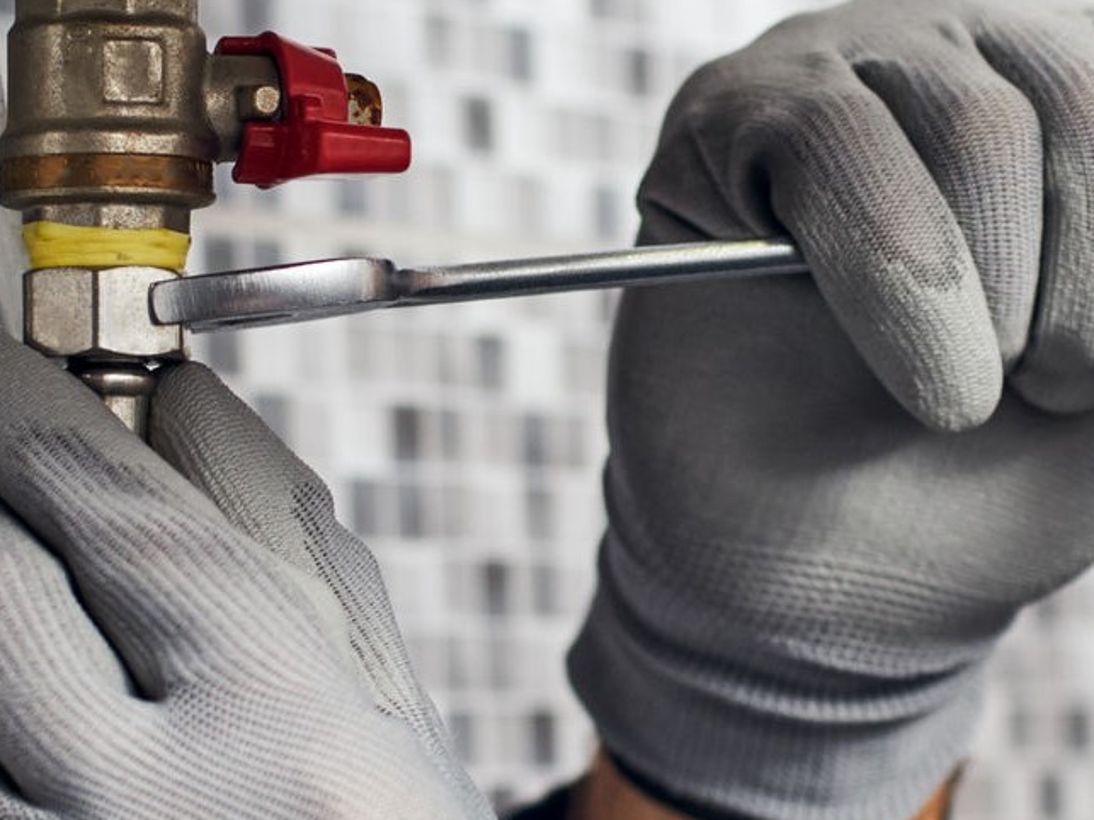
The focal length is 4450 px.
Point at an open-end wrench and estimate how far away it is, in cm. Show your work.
Location: (450, 283)
Edge pixels: (153, 305), (802, 254)
Apparent size = √((802 − 153)² + (305 − 254)²) = 651 px
Actual size ≈ 11.8 cm
Distance from the camera = focal length × actual size / apparent size = 4450 × 11.8 / 651 = 80.7 cm
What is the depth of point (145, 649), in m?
0.792
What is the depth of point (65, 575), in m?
0.796
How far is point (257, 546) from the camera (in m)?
0.803
